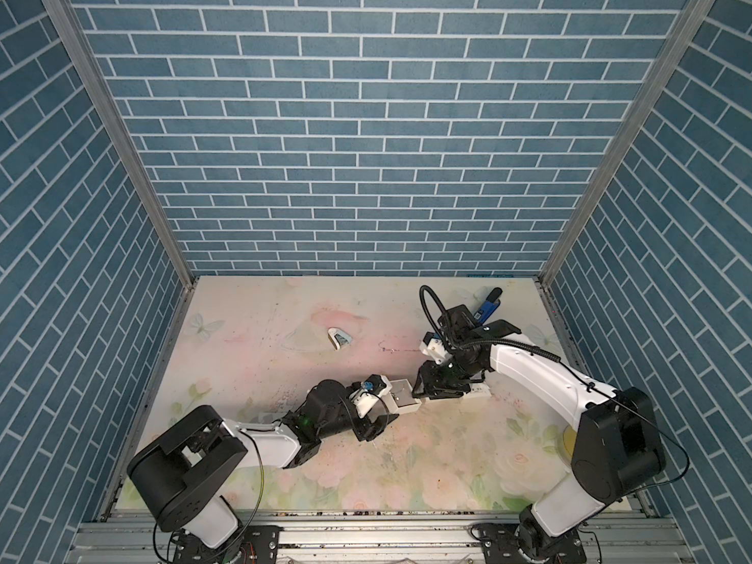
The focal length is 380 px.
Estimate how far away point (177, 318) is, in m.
1.194
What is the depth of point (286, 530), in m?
0.785
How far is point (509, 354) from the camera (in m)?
0.598
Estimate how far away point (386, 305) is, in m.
1.167
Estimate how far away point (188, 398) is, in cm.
96.5
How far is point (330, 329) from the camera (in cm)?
107.3
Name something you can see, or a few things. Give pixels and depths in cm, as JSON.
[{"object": "aluminium front rail", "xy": [633, 542], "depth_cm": 77.4}, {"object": "blue black stapler", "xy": [492, 302], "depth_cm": 111.9}]
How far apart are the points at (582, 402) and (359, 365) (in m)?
0.618
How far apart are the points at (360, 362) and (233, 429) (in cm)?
55.7
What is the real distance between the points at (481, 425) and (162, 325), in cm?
93.7
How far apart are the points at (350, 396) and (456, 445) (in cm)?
30.1
